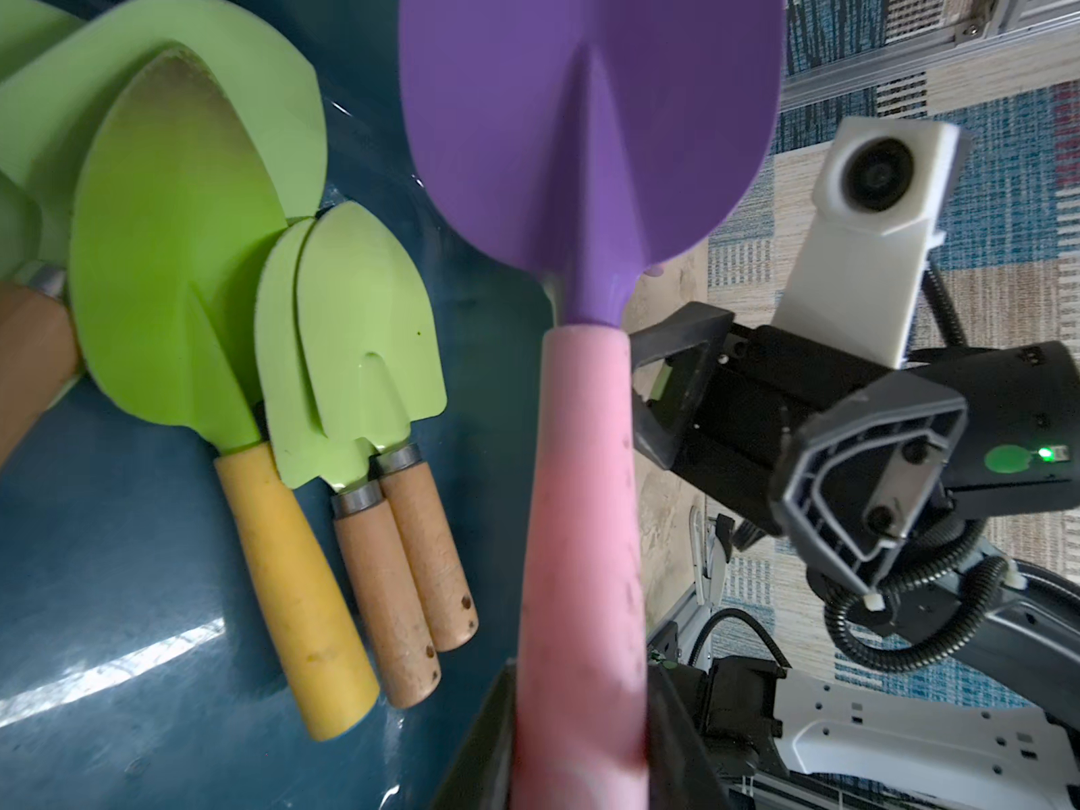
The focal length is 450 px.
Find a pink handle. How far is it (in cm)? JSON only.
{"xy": [578, 713], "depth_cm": 6.8}
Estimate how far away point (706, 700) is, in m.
0.419
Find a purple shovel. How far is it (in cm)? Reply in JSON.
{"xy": [592, 113], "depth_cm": 9.2}
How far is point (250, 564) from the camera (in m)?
0.152
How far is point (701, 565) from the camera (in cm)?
67.2
